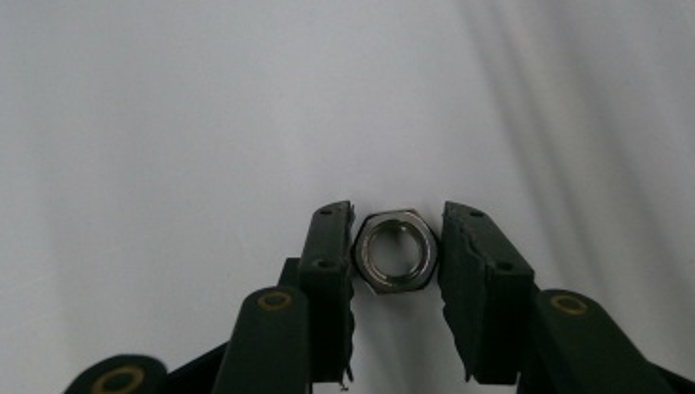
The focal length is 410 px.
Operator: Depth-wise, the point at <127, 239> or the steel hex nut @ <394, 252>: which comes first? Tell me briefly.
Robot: The steel hex nut @ <394, 252> is closer.
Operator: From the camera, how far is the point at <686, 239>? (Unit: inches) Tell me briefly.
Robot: About 4.2 inches.
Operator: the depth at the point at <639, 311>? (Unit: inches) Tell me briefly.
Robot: It's 4.1 inches away.
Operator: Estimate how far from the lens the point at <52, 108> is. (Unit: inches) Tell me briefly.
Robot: Maybe 5.1 inches.
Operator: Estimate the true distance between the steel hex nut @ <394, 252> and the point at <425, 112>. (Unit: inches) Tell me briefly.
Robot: Looks like 1.8 inches.
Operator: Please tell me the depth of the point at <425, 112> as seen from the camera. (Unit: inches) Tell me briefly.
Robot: Approximately 4.7 inches.
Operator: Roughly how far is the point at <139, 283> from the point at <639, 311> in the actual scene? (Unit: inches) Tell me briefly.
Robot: My estimate is 5.4 inches.
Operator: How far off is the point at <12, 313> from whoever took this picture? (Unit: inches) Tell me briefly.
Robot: It's 4.8 inches away.
